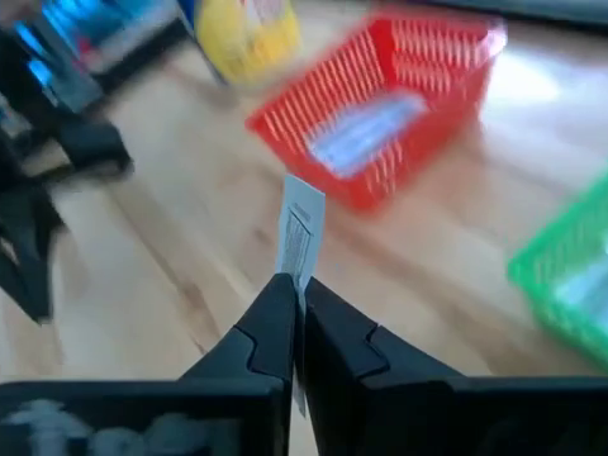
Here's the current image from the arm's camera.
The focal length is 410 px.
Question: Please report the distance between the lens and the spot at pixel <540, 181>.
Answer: Roughly 27.0 centimeters

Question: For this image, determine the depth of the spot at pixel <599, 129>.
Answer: Roughly 28.0 centimeters

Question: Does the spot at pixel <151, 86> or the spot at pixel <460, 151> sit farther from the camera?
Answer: The spot at pixel <151, 86>

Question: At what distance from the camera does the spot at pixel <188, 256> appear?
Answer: Roughly 32.2 centimeters

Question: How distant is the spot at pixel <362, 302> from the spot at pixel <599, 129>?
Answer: Roughly 18.7 centimeters

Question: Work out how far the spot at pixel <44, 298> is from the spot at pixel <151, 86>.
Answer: Roughly 37.9 centimeters

